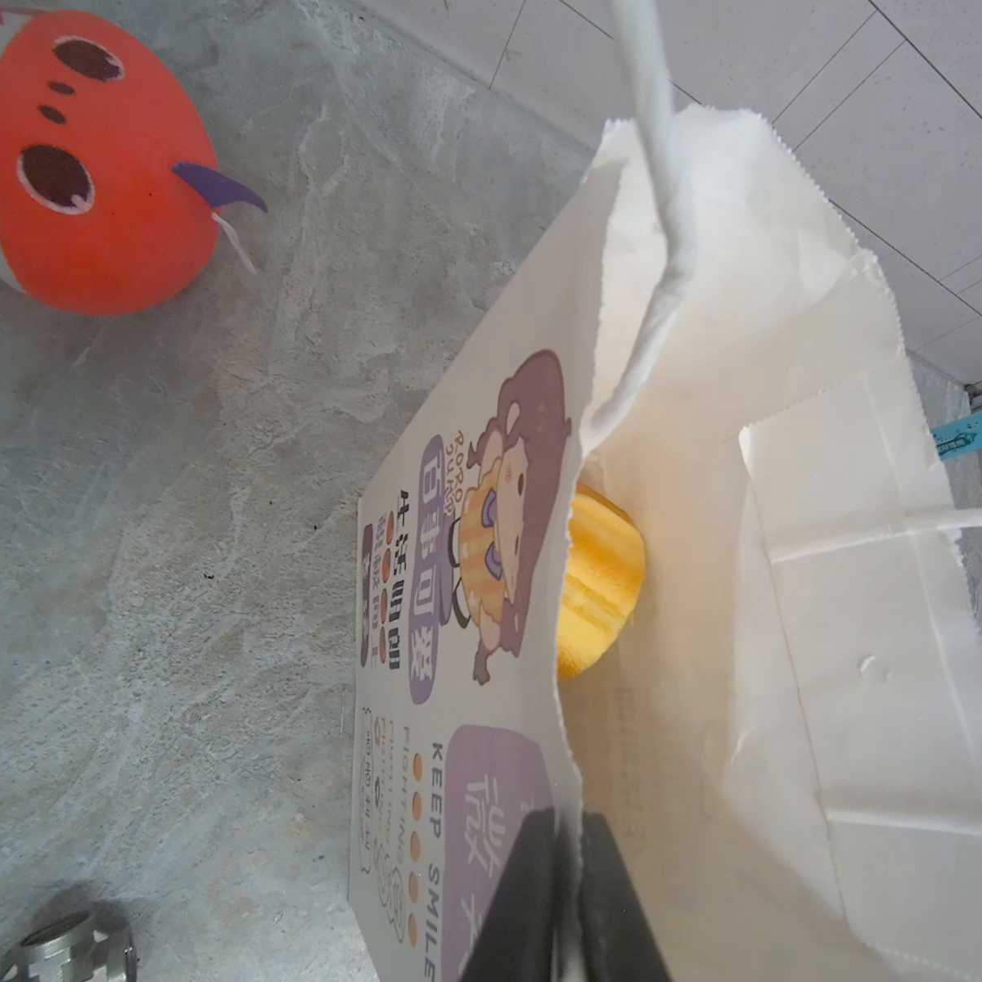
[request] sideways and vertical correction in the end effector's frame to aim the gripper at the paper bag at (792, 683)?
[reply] right by 9.1 centimetres, down by 6.0 centimetres
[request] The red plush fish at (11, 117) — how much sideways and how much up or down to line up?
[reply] left by 21.4 centimetres, up by 12.4 centimetres
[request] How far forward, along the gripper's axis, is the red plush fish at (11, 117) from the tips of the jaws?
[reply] 20.2 centimetres
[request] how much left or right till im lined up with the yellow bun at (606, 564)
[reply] right by 2.4 centimetres
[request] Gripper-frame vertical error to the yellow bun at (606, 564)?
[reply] down by 5.2 centimetres
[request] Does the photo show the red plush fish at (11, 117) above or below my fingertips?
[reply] above
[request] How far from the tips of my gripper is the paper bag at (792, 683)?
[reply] 14.7 centimetres
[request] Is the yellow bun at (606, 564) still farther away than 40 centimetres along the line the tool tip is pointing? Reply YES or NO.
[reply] NO
